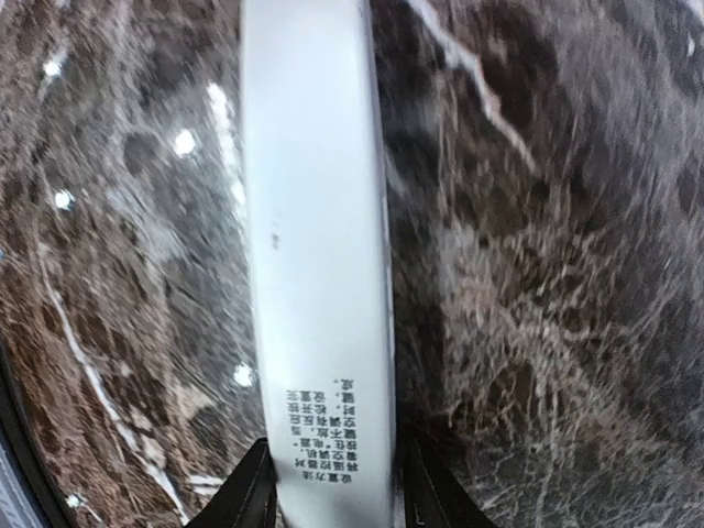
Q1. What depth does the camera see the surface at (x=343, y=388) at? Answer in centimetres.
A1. 7.5 cm

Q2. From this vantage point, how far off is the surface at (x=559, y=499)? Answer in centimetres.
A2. 9.2 cm

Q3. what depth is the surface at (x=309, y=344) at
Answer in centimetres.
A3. 7.6 cm

